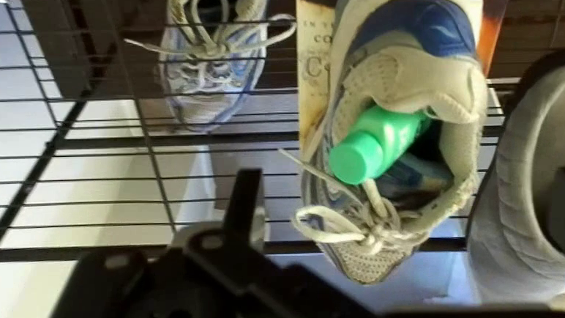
(1) Determine whether pixel (211, 308) is positioned farther from the camera than pixel (349, 8). True or false?
Solution: False
(2) Figure out the depth difference between pixel (4, 312) and the closer pixel (197, 253)
Use a full sentence.
Solution: How much farther pixel (4, 312) is than pixel (197, 253) from the camera: 104.6 cm.
(3) please estimate depth for pixel (186, 56)
Use a full sentence.
Solution: Looking through the camera, pixel (186, 56) is about 50.5 cm away.
(4) Estimate how far pixel (66, 253) lies from pixel (349, 8) in the physical scene. Use a full sentence.
Solution: From pixel (349, 8) to pixel (66, 253) it is 43.4 cm.
